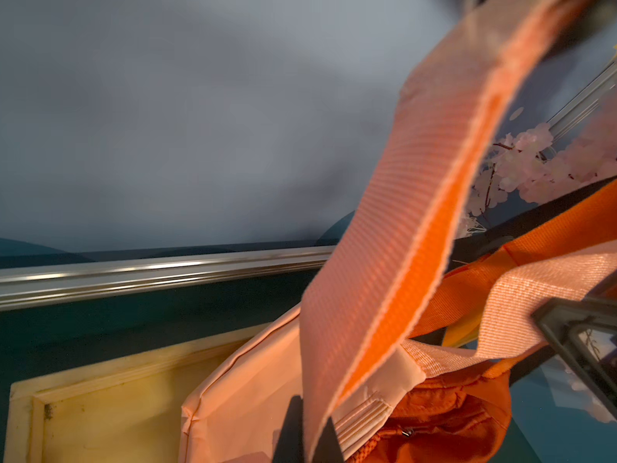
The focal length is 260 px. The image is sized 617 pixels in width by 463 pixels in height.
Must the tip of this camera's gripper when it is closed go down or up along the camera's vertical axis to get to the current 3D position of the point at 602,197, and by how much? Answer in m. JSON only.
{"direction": "up", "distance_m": 0.074}

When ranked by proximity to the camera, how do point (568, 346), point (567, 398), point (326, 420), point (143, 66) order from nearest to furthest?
point (326, 420) → point (568, 346) → point (143, 66) → point (567, 398)

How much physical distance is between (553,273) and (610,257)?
0.027m

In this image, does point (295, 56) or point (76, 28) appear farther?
point (295, 56)

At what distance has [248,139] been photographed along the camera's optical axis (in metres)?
0.289

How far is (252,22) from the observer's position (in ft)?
0.689

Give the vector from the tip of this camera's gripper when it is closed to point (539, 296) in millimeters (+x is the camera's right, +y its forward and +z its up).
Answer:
(112, 32, 27)

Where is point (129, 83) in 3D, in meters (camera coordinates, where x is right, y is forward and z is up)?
(-0.140, 0.207, 0.108)

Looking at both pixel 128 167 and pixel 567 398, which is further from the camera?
pixel 567 398

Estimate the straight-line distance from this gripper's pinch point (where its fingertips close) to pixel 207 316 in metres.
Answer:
0.346

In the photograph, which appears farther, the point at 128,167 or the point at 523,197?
the point at 523,197

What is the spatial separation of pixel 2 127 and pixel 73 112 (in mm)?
49

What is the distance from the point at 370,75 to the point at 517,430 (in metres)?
0.777

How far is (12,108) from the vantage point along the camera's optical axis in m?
0.191

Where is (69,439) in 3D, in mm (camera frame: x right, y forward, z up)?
(-245, 248, -199)

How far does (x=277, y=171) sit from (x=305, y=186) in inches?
2.51

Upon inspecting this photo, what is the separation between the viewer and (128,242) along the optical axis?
332mm

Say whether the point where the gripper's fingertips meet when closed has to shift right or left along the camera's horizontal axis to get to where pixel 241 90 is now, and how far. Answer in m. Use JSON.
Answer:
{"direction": "left", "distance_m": 0.061}

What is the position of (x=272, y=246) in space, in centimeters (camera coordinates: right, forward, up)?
(-7.1, 49.9, -2.9)

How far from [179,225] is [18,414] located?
226 mm

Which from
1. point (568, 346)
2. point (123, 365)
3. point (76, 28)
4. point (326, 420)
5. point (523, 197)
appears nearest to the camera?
point (326, 420)

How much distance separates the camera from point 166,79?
215 mm

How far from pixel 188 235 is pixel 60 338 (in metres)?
0.181

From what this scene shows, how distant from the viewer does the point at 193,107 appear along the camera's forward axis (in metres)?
0.239

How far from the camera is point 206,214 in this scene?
355 millimetres

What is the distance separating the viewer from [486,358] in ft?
0.465

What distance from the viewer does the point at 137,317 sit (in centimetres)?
34.6
